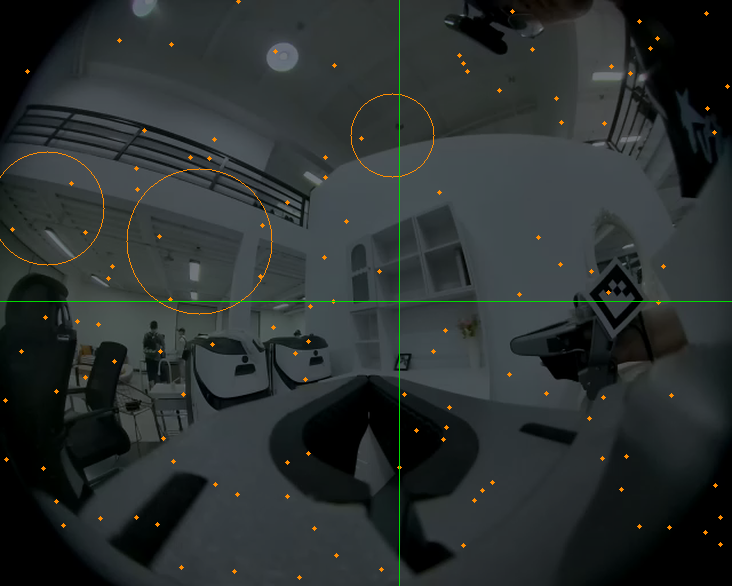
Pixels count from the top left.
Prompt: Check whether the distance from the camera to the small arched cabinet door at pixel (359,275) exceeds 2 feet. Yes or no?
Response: yes

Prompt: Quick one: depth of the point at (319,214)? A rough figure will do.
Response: About 8 feet.

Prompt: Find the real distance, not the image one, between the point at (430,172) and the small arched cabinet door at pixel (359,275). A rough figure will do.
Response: Around 4 feet.

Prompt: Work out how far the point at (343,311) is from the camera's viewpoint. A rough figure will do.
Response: The point at (343,311) sits about 6 feet away.

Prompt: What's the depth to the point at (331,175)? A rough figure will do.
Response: That's 9 feet.

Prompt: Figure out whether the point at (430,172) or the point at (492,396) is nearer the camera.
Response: Pretty sure it's the point at (492,396).

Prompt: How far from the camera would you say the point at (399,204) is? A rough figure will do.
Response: I'd estimate 5 feet.

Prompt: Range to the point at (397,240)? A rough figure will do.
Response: 5 feet, roughly.

